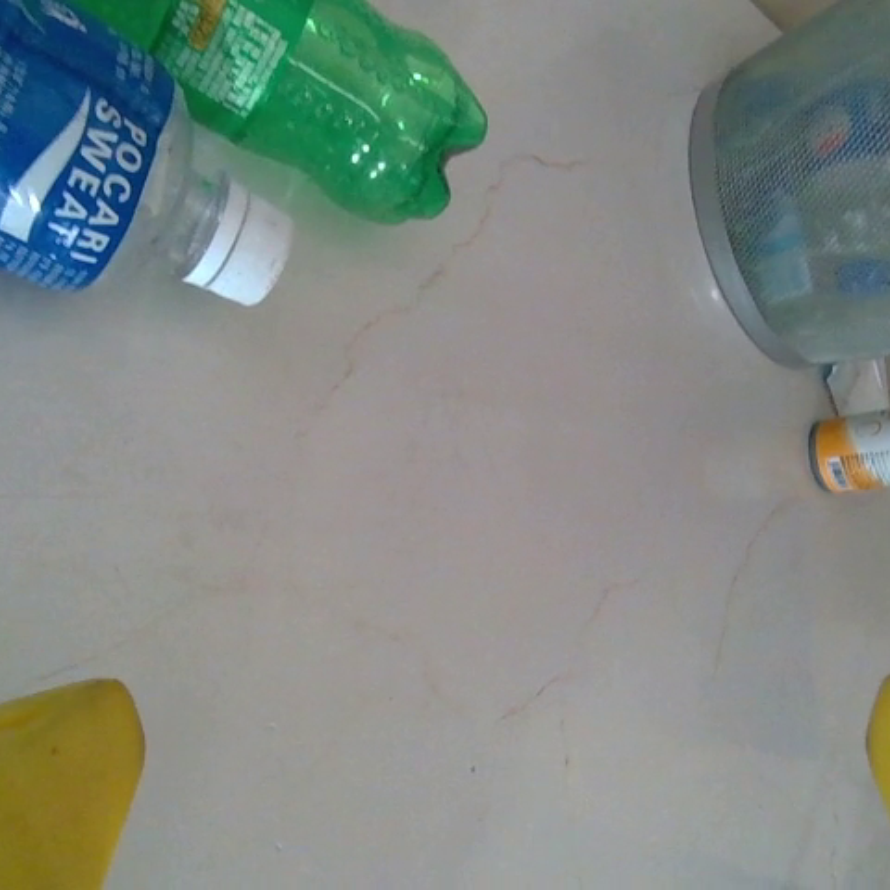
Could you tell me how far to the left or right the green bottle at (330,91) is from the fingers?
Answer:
From here, 5.0 cm to the left.
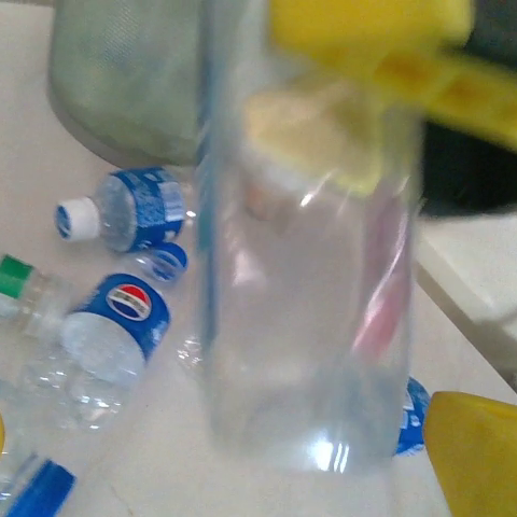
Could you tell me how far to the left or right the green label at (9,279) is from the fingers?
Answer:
From here, 11.8 cm to the left.
